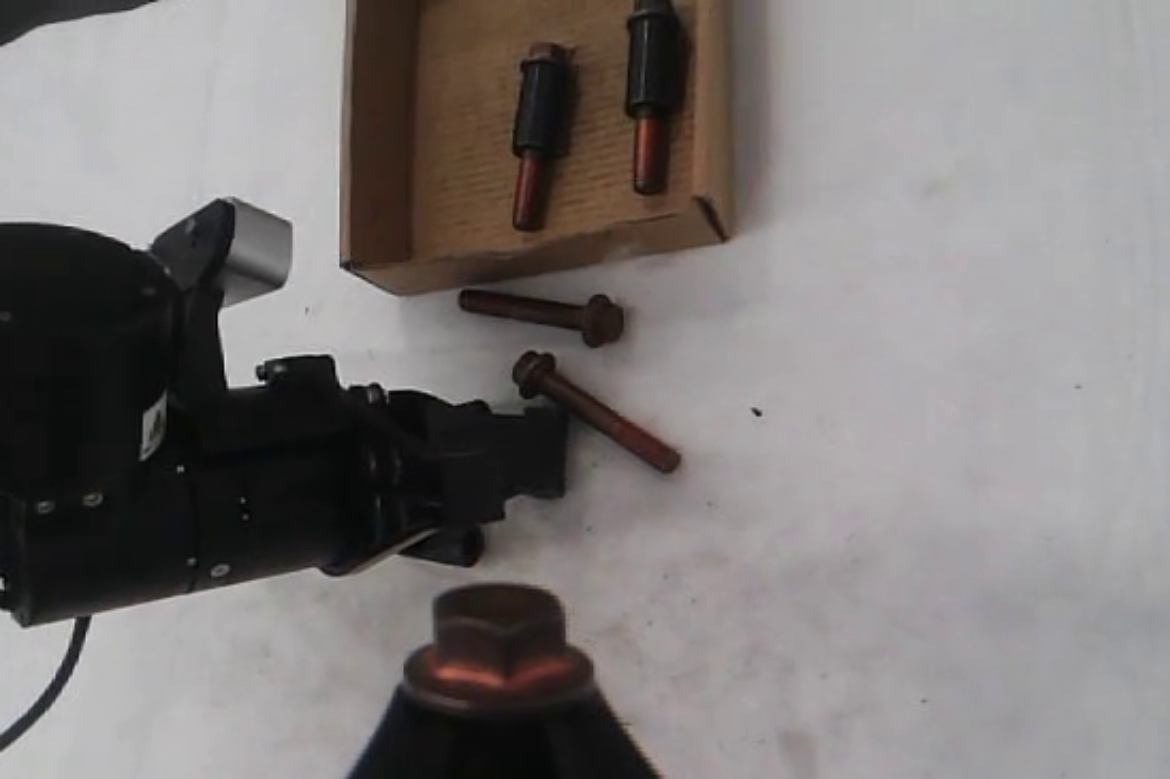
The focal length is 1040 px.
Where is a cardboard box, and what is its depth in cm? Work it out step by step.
Location: (432, 86)
Edges: (344, 147), (729, 147)
Apparent span = 729 − 344 = 385 px
Actual span ≈ 15.7 cm
Distance from the camera = focal length × actual span ÷ apparent span = 1040 × 15.7 ÷ 385 = 42.4 cm
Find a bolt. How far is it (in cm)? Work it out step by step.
Location: (536, 372)
Edges: (518, 365), (680, 455)
Apparent span = √((680 − 518)² + (455 − 365)²) = 185 px
Actual span ≈ 7.2 cm
Distance from the camera = focal length × actual span ÷ apparent span = 1040 × 7.2 ÷ 185 = 40.5 cm
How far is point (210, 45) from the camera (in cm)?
53.6
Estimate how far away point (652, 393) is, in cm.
39.2
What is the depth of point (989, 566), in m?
0.33
